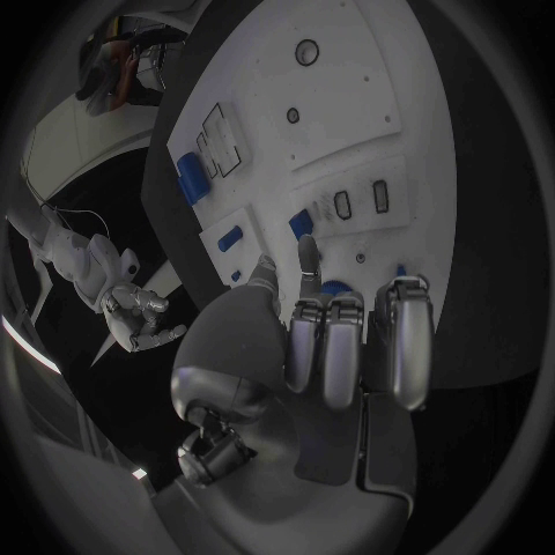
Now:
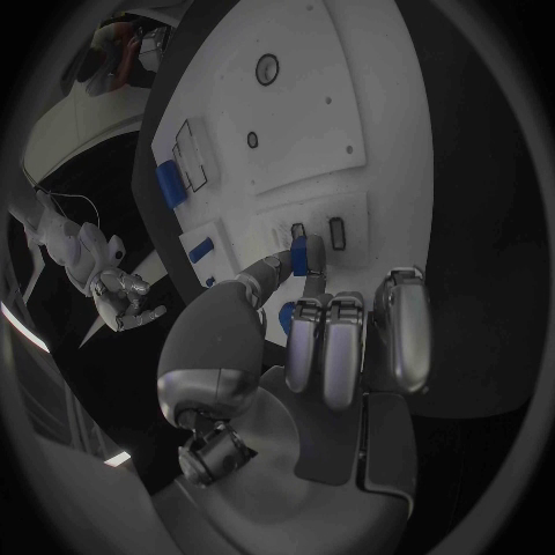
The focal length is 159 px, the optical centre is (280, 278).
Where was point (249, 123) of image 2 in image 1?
[289, 100]
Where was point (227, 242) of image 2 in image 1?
[257, 228]
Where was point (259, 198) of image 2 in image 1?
[297, 174]
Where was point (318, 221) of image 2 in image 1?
[362, 186]
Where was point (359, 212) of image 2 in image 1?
[399, 173]
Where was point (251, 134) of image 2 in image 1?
[291, 110]
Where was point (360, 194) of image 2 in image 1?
[399, 157]
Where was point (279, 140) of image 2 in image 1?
[321, 113]
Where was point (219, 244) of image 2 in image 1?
[249, 230]
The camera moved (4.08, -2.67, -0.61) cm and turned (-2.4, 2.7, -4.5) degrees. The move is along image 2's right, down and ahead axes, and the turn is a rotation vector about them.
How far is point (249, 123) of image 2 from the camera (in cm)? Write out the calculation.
In image 1: (289, 100)
Lens distortion: too large to triangulate
Depth ≈ 11.2 cm
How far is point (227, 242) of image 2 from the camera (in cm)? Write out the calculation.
In image 1: (257, 228)
Lens distortion: too large to triangulate
Depth ≈ 22.3 cm
